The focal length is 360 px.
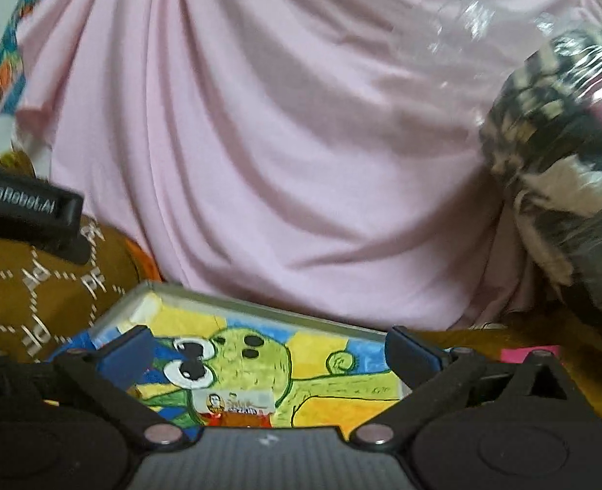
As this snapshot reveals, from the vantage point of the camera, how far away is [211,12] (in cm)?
49.9

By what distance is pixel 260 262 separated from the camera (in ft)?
1.624

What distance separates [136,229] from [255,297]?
7.90 inches

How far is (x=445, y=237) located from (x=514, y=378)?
0.509 m

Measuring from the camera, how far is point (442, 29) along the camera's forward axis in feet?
1.421

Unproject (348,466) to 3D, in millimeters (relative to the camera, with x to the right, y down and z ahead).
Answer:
(8, 35, 49)

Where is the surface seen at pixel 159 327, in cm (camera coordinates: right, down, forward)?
(-17.3, 10.2, 41.4)

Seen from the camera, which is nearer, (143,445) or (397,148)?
(143,445)

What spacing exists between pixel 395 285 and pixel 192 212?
0.315 meters

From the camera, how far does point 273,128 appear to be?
0.524m

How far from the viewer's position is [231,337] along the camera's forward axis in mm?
423

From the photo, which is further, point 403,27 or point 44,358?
point 403,27

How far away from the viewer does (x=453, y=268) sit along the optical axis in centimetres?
54.1

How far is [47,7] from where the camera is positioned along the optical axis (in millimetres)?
424

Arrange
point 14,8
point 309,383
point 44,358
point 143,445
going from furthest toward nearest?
point 14,8
point 309,383
point 44,358
point 143,445

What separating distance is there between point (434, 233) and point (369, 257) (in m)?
0.117

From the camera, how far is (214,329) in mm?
430
